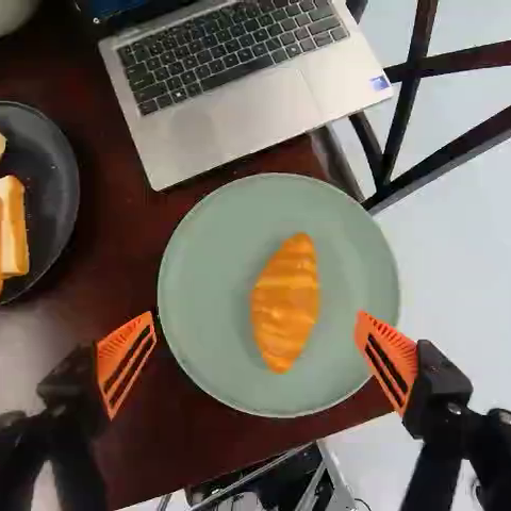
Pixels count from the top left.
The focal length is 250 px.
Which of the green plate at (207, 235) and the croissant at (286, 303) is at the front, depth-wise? the croissant
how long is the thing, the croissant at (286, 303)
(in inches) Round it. 5 in
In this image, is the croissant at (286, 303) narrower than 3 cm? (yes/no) no
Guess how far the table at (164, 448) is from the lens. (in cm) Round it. 26 cm
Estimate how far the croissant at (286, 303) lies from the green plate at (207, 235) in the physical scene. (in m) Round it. 0.12 m
